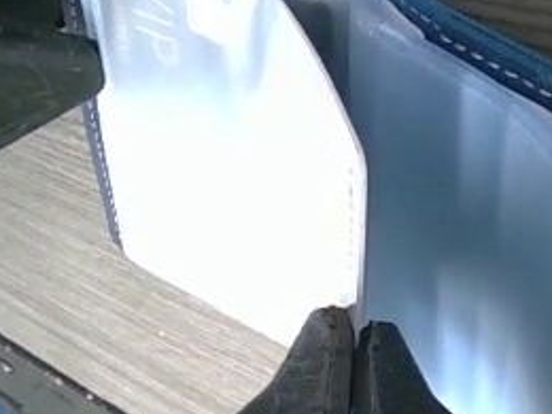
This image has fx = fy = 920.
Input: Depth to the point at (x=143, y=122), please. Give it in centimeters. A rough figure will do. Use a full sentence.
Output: The depth of the point at (x=143, y=122) is 21 cm.
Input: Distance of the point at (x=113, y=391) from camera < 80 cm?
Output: yep
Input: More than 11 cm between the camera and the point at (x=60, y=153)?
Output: yep
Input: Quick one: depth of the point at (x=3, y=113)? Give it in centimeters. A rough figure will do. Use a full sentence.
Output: From the lens, the point at (x=3, y=113) is about 19 cm away.
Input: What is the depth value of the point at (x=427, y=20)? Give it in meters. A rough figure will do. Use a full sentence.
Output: The estimated depth of the point at (x=427, y=20) from the camera is 0.14 m.
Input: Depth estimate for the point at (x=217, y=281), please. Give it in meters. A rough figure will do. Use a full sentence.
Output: The point at (x=217, y=281) is at a depth of 0.22 m.
